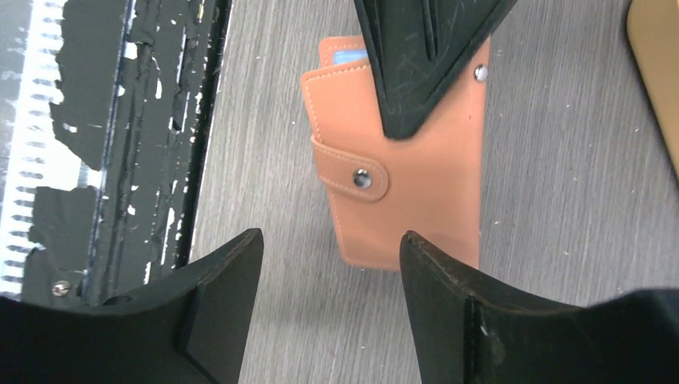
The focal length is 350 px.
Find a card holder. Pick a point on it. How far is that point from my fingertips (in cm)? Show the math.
Where the fingertips would meet: at (328, 238), depth ≈ 14.9 cm
Card holder: at (403, 183), depth ≈ 15.8 cm
Ahead = object depth - fingertip depth = 15.8 - 14.9 = 0.9 cm
Right of the fingertips ≈ 3.4 cm
Down from the fingertips ≈ -2.4 cm
Straight-line distance = √(ahead² + right² + down²) = √(0.9² + 3.4² + (-2.4)²) = 4.3 cm
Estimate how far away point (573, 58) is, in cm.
24.7
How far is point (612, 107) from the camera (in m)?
0.247
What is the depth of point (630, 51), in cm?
24.7
